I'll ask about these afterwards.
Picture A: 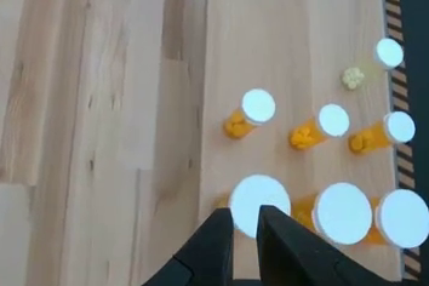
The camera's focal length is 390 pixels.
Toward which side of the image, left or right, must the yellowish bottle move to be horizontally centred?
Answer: left
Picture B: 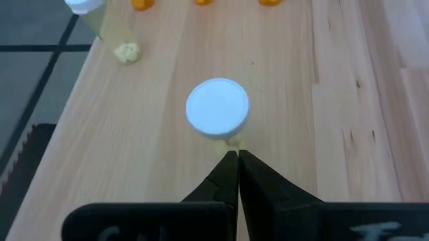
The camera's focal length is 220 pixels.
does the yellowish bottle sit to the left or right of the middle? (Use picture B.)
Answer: left
